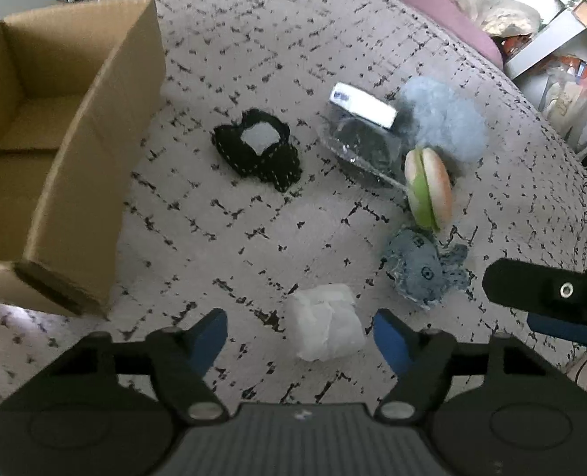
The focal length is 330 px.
Of the point at 232,284 and the point at 570,281, which one is farther from the camera? -> The point at 232,284
Give me the difference in range between the point at 326,31 and the point at 126,178, the first being farther. (Unit: inches) Round it. -> 6 inches
Quick one: depth of the point at 226,0, in inches? Round it. -> 13 inches
depth of the point at 184,201
(Unit: inches) Round it. -> 9 inches
What's the z-distance of the point at 334,127 from the camera, in inches? Round it. -> 9 inches
Based on this photo, what's the distance between the point at 570,281 and the point at 232,284, in inches? Round it. -> 7 inches
